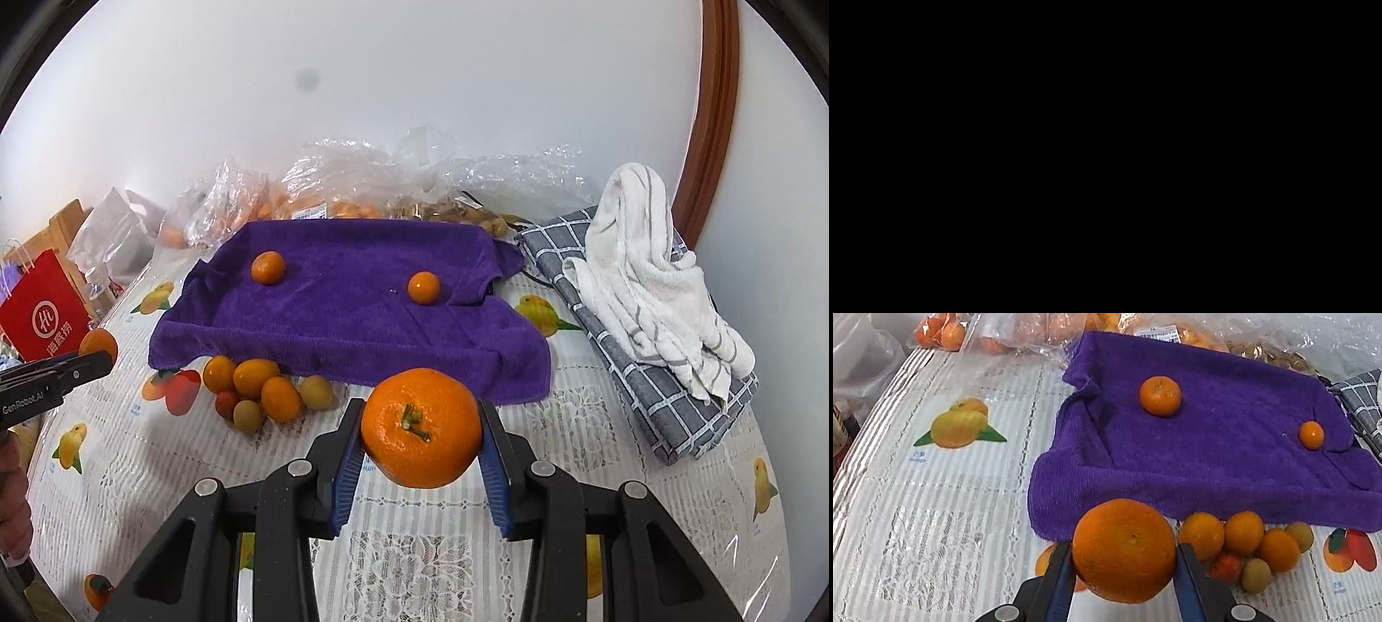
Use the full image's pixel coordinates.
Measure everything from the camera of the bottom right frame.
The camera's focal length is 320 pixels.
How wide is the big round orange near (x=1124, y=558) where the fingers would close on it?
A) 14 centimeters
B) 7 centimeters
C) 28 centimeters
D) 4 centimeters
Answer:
D
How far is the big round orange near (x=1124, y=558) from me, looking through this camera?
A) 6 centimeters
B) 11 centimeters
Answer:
B
